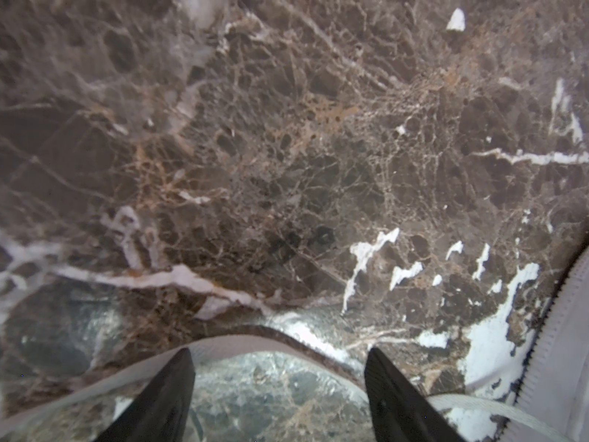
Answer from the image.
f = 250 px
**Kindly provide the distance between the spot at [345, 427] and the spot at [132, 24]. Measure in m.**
0.187

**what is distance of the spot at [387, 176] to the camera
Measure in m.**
0.116

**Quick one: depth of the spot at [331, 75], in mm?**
98

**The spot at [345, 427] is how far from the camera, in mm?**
134

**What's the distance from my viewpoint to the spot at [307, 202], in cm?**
10.3

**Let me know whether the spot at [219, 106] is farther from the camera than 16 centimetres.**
Nope.

